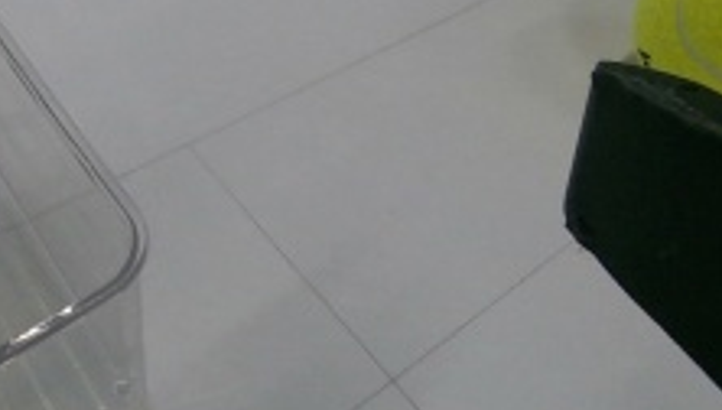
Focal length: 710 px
Q1. Which has the lower depth value, the spot at pixel (310, 317) or the spot at pixel (414, 141)?
A1. the spot at pixel (310, 317)

Q2. Give the depth of the spot at pixel (372, 148) relative to the camera.
A2. 22.7 centimeters

Q3. Camera distance of the spot at pixel (369, 369)?
A3. 18.1 centimeters

